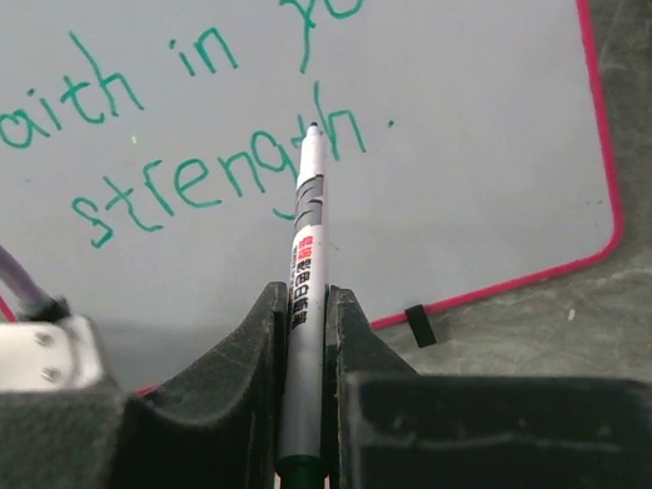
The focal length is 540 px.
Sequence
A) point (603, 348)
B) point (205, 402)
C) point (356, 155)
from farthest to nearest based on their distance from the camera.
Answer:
point (603, 348), point (356, 155), point (205, 402)

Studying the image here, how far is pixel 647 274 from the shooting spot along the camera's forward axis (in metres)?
0.367

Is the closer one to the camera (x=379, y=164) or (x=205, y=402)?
(x=205, y=402)

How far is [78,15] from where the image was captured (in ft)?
0.995

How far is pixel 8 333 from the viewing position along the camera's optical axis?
0.794 ft

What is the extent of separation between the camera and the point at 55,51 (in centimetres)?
31.2

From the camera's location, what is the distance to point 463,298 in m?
0.368

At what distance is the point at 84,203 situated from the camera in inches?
13.79

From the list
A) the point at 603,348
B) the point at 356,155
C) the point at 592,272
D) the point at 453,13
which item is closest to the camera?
the point at 453,13

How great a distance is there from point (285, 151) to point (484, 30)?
0.134 metres

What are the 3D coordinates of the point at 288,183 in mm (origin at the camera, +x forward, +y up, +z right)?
(340, 38, -23)

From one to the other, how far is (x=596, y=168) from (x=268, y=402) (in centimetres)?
30.1

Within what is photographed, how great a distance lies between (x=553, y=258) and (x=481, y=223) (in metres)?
0.056

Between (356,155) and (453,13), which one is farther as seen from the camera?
(356,155)

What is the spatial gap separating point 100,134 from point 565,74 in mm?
277

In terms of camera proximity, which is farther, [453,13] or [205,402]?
[453,13]

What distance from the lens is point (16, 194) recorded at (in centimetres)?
34.9

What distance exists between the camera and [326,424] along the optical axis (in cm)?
10.6

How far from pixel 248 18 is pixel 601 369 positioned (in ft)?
1.014

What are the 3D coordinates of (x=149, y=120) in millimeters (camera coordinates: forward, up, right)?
(326, 75, -106)

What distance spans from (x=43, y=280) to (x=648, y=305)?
410 millimetres

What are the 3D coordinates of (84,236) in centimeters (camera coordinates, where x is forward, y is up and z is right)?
(36.0, 0.5, -15.9)

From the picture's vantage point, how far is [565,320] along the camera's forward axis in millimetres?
370
